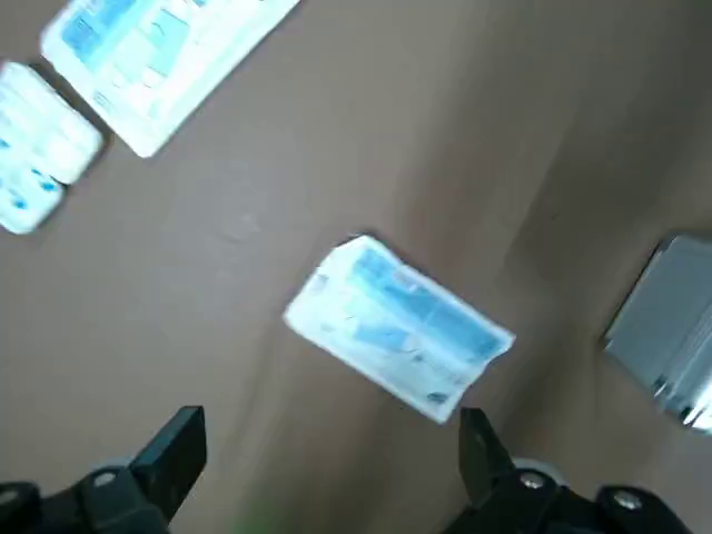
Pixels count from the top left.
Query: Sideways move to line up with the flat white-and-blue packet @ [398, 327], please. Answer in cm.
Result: Something like 5.0 centimeters to the right.
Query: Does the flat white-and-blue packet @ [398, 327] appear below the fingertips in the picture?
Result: No.
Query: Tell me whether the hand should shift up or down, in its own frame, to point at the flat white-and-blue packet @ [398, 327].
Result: You'd move down.
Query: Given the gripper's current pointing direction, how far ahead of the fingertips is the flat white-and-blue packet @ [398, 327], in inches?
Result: The flat white-and-blue packet @ [398, 327]: 13.8 inches.
